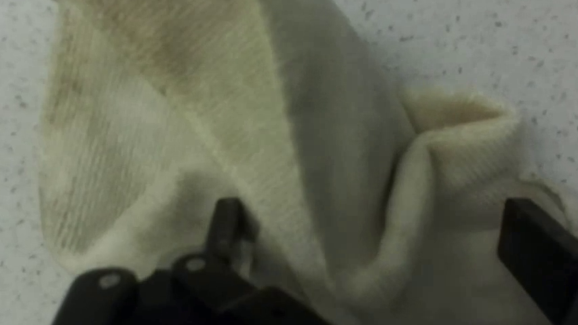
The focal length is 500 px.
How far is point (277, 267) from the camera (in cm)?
14.5
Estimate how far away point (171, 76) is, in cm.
14.3
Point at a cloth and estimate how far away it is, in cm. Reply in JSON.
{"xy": [257, 83], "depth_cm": 13.2}
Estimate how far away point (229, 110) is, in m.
0.14
